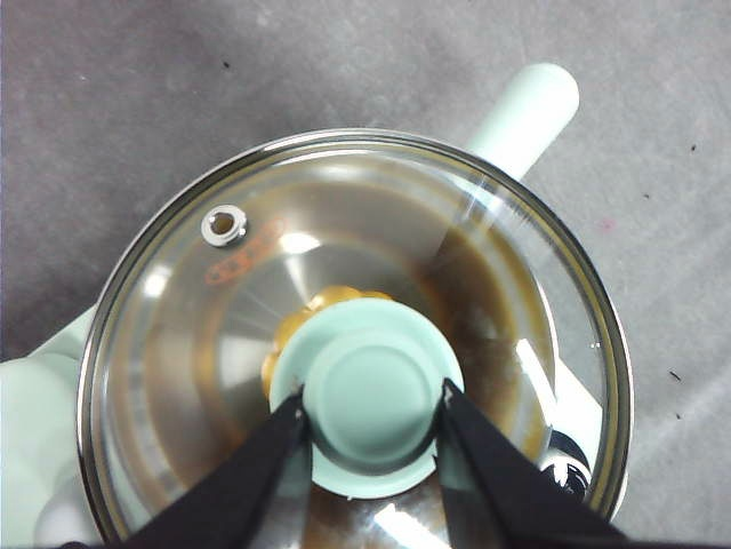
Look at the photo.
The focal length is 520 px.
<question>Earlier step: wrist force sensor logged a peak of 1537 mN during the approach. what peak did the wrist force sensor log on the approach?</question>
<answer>1537 mN</answer>
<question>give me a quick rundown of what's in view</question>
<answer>A round glass lid with a metal rim sits on a pot, and dark gripper fingers are at its pale green knob. A straight pale green handle sticks out toward the upper right. The surface around it is grey with a few dark specks, and there are more pale green shapes at the lower left.</answer>
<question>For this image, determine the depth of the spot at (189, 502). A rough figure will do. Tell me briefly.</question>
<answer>8 cm or so.</answer>
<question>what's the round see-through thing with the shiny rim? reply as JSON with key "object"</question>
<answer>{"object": "glass pot lid"}</answer>
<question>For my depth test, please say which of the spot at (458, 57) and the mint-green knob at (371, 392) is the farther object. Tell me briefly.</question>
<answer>Farther: the spot at (458, 57)</answer>
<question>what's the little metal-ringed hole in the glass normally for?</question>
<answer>letting steam out</answer>
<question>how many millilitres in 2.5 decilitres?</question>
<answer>250 mL</answer>
